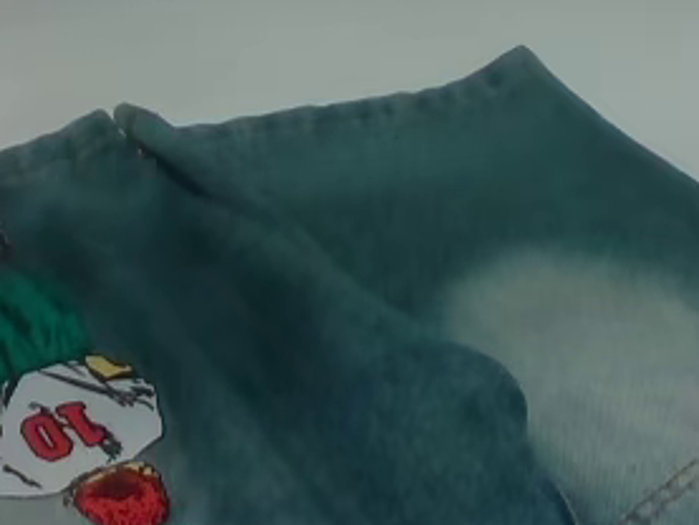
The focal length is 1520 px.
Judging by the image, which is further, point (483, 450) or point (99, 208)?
point (99, 208)

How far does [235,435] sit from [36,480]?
5.3 cm

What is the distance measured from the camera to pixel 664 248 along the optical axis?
488 mm

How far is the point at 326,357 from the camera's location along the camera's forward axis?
1.416 feet

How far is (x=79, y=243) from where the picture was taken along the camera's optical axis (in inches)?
19.37

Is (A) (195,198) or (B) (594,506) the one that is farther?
(A) (195,198)

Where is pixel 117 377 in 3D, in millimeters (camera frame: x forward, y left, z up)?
(435, 66, -32)

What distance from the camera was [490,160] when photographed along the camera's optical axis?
0.54m

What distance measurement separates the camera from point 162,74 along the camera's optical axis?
624mm

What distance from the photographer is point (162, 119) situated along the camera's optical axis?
1.778 feet

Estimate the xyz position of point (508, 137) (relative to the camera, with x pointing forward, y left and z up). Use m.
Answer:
(0.553, -0.058, 0.046)

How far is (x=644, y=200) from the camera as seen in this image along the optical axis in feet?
1.68

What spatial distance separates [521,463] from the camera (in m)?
0.39

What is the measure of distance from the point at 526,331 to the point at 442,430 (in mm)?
66

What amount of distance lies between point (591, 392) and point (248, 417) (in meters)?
0.10

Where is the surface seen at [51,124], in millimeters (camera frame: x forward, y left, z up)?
(583, 114, 53)

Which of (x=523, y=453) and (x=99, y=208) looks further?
(x=99, y=208)

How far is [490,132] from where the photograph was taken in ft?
1.83

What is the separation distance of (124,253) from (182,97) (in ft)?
0.44

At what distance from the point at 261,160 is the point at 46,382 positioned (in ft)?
0.44

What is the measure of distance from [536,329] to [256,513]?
4.41 inches
